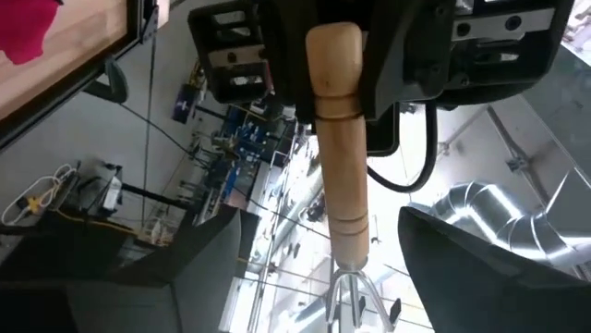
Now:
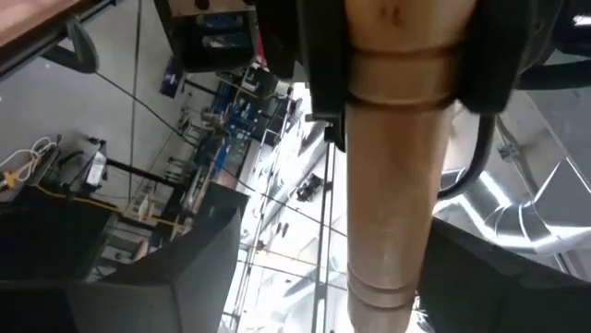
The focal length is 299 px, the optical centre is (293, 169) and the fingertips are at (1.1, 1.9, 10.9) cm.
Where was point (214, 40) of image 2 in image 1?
[238, 80]
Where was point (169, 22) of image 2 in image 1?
[209, 70]
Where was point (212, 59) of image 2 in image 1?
[237, 93]
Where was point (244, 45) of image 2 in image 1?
[259, 83]
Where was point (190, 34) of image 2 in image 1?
[222, 77]
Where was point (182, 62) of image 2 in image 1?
[216, 96]
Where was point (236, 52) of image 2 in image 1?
[254, 88]
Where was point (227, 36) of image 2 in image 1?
[247, 77]
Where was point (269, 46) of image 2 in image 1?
[277, 85]
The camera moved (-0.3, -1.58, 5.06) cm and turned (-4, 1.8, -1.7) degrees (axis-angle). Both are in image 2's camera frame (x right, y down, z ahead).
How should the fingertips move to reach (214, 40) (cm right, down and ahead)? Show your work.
In image 1: (238, 80)
Lens distortion: small
With the camera's turn undone = (238, 80) rotated by (4, -1.8, 1.7) degrees = (230, 54)
Disparity in x = 230 - 214 = 16 px
Pixels from centre = 230 - 293 = -63 px
Depth = (focal length × move right - pixels from centre × move ahead) / disparity = (299 × (-0.3) - (-63) × 5.06) / 16 = (-89.7 - (-318.78)) / 16 = 229.08 / 16 = 14.3 cm
Right of the camera = (x - centre x) × depth / focal length = (214 - 293) × 14.3 / 299 = -3.8 cm
Down from the camera = (y - centre y) × depth / focal length = (40 - 169) × 14.3 / 299 = -6.2 cm
Offset = (right, down, depth) - fingertips = (-3.8, -6.2, 14.3) - (1.1, 1.9, 10.9) = (-4.9, -8.1, 3.4) cm
Between the fingers? no
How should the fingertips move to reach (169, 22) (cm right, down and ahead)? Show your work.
In image 1: (209, 70)
Lens distortion: small
With the camera's turn undone = (209, 70) rotated by (4, -1.8, 1.7) degrees = (200, 42)
Disparity in x = 200 - 169 = 31 px
Pixels from centre = 200 - 293 = -93 px
Depth = (focal length × move right - pixels from centre × move ahead) / disparity = (299 × (-0.3) - (-93) × 5.06) / 31 = (-89.7 - (-470.58)) / 31 = 380.88 / 31 = 12.3 cm
Right of the camera = (x - centre x) × depth / focal length = (169 - 293) × 12.3 / 299 = -5.1 cm
Down from the camera = (y - centre y) × depth / focal length = (22 - 169) × 12.3 / 299 = -6.0 cm
Offset = (right, down, depth) - fingertips = (-5.1, -6.0, 12.3) - (1.1, 1.9, 10.9) = (-6.2, -7.9, 1.4) cm
Between the fingers? no
